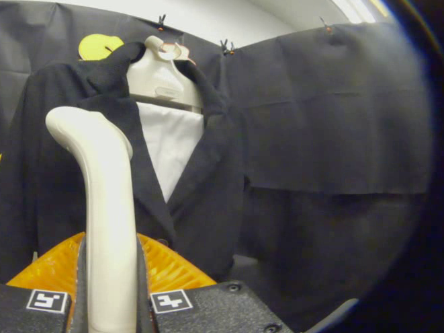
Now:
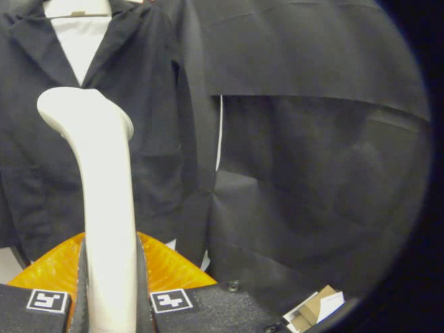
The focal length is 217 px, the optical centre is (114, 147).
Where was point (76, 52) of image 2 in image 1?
[163, 163]
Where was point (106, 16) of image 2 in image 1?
[195, 111]
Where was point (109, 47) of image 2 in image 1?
[206, 166]
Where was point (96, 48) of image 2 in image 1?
[186, 162]
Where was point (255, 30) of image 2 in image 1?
[291, 122]
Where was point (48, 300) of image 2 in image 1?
on the gripper
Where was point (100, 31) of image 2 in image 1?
[190, 135]
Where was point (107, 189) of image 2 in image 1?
moved
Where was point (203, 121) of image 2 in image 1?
hidden
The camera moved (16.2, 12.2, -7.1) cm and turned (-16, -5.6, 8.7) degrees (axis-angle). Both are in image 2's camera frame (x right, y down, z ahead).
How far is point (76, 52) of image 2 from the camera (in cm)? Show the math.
Same point in image 1: (163, 163)
Lens distortion: too large to triangulate
Depth ≈ 35.6 cm
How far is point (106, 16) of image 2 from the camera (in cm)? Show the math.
Same point in image 1: (195, 111)
Lens distortion: too large to triangulate
Depth ≈ 36.0 cm
